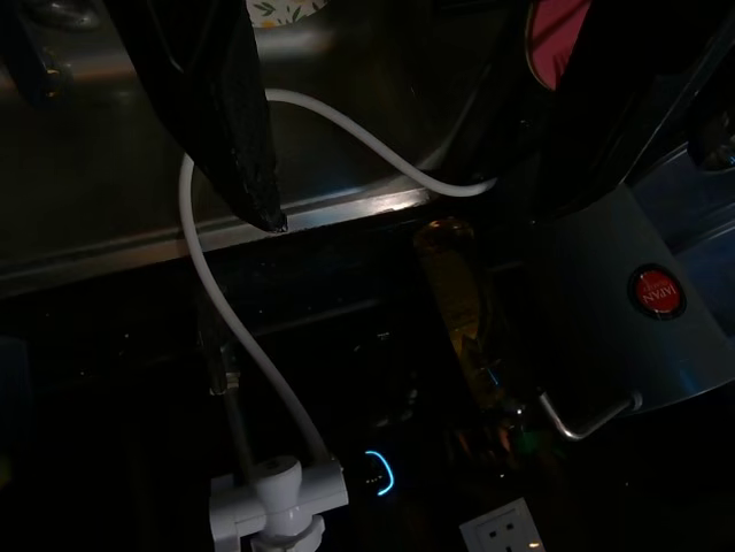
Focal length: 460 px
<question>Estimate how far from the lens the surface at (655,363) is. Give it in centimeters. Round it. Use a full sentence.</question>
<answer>From the lens, the surface at (655,363) is about 36 cm away.</answer>
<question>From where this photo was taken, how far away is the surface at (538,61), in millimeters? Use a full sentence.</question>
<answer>The surface at (538,61) has a depth from the camera of 261 mm.</answer>
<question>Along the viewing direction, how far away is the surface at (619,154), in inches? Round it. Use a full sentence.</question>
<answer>From the lens, the surface at (619,154) is about 3 in away.</answer>
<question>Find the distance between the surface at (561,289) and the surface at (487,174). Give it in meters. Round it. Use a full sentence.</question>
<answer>The surface at (561,289) and the surface at (487,174) sit about 0.13 m from each other.</answer>
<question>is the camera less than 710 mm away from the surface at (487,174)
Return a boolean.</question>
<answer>True</answer>
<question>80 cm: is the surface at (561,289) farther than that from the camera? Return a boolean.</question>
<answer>False</answer>
